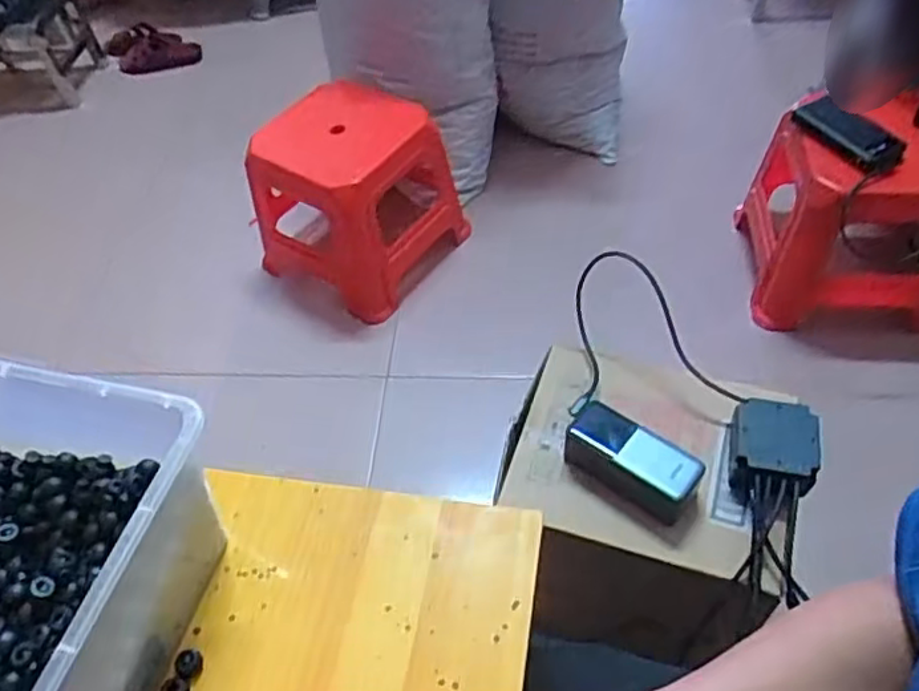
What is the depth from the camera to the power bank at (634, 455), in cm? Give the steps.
Edges: (569, 423), (691, 496)
True size parallel to the image plane ~ 14.4 cm
Apparent size = sqrt((691 - 569)**2 + (496 - 423)**2) = 142 px
Focal length ~ 760 px
Depth = focal length * true size / apparent size = 760 * 14.4 / 142 = 77.1 cm
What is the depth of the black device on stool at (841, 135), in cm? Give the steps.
Edges: (802, 103), (895, 167)
True size parallel to the image plane ~ 15.8 cm
Apparent size = sqrt((895 - 802)**2 + (167 - 103)**2) = 113 px
Depth = focal length * true size / apparent size = 760 * 15.8 / 113 = 106.3 cm
